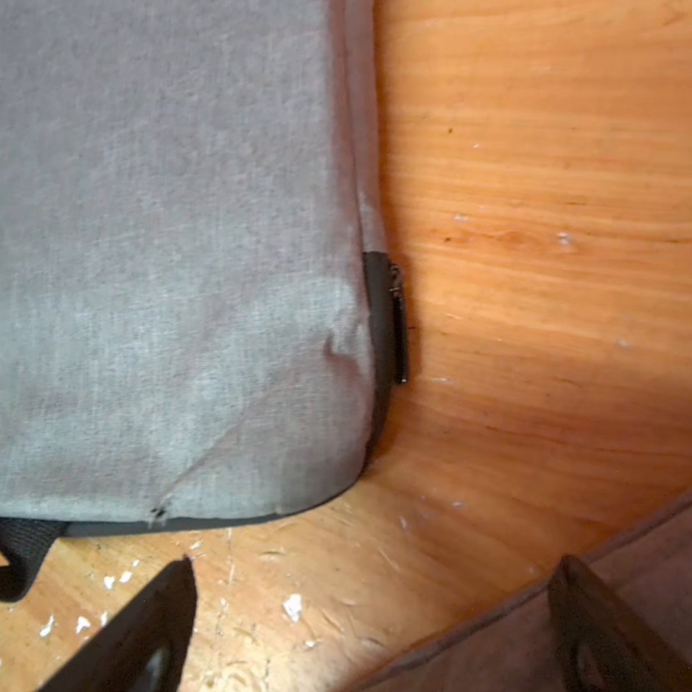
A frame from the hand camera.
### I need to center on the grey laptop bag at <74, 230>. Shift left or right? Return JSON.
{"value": "left"}

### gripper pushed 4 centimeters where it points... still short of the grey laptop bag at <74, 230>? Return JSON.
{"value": true}

